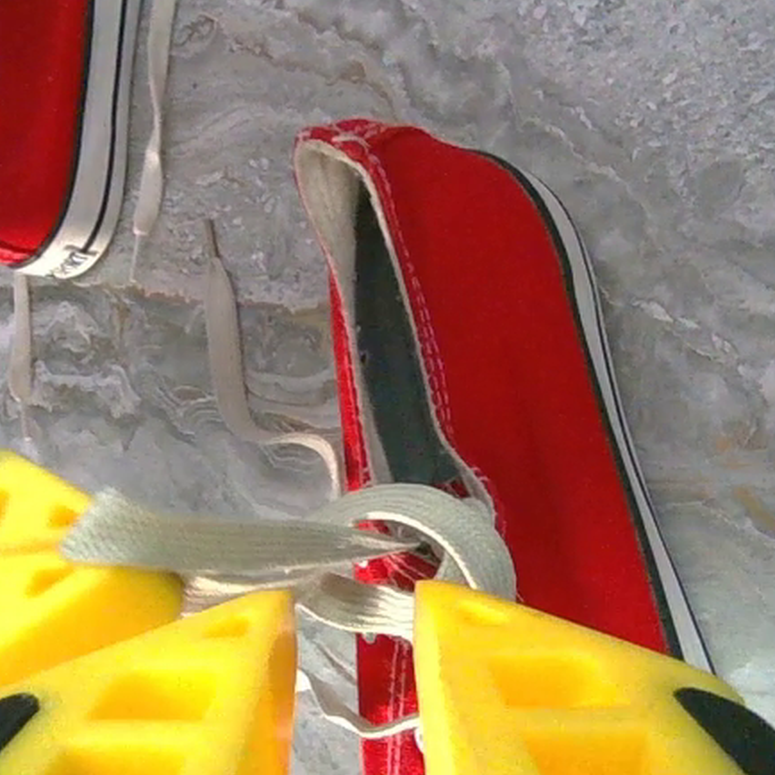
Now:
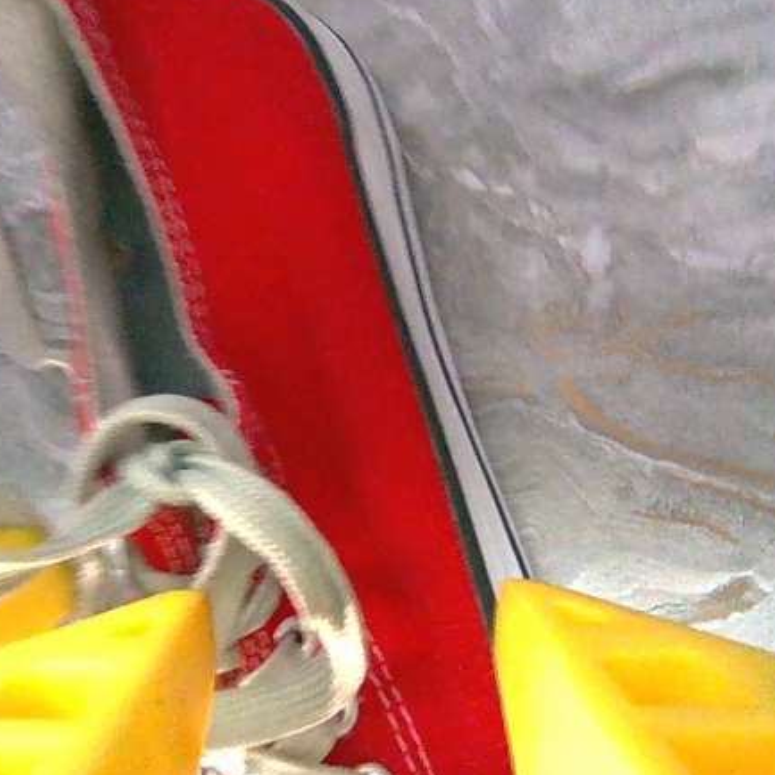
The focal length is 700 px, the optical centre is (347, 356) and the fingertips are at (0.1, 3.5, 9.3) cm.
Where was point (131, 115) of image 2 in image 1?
[404, 261]
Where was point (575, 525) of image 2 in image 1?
[749, 615]
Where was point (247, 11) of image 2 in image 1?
[492, 179]
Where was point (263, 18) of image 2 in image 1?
[504, 185]
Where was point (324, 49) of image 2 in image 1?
[548, 207]
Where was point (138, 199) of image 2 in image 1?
[407, 324]
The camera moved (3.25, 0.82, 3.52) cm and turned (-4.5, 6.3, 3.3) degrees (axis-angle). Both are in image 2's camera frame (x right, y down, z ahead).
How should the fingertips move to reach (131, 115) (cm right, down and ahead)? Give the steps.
Same point in image 1: (404, 261)
Lens distortion: small
Corrected for the turn = (404, 261) rotated by (4.5, -6.3, -3.3) degrees = (320, 204)
Disparity in x = 320 - 131 = 189 px
Pixels from centre = 320 - 347 = -27 px
Depth = (focal length * move right - pixels from centre * move ahead) / disparity = (700 * 3.25 - (-27) * 3.52) / 189 = (2275 - (-95.04)) / 189 = 2370.04 / 189 = 12.5 cm
Right of the camera = (x - centre x) * depth / focal length = (131 - 347) * 12.5 / 700 = -3.9 cm
Down from the camera = (y - centre y) * depth / focal length = (115 - 356) * 12.5 / 700 = -4.3 cm
Offset = (right, down, depth) - fingertips = (-3.9, -4.3, 12.5) - (0.1, 3.5, 9.3) = (-4.0, -7.8, 3.2) cm
If I closed now, would that point be between the fingertips? no
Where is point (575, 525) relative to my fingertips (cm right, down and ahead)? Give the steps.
Same point in image 1: (749, 615)
Lens distortion: small
Corrected for the turn = (749, 615) rotated by (4.5, -6.3, -3.3) degrees = (656, 523)
Disparity in x = 656 - 575 = 81 px
Pixels from centre = 656 - 347 = 309 px
Depth = (focal length * move right - pixels from centre * move ahead) / disparity = (700 * 3.25 - 309 * 3.52) / 81 = (2275 - 1087.68) / 81 = 1187.32 / 81 = 14.7 cm
Right of the camera = (x - centre x) * depth / focal length = (575 - 347) * 14.7 / 700 = 4.8 cm
Down from the camera = (y - centre y) * depth / focal length = (525 - 356) * 14.7 / 700 = 3.5 cm
Offset = (right, down, depth) - fingertips = (4.8, 3.5, 14.7) - (0.1, 3.5, 9.3) = (4.7, 0.0, 5.4) cm
If I closed now, would that point be between the fingertips? no
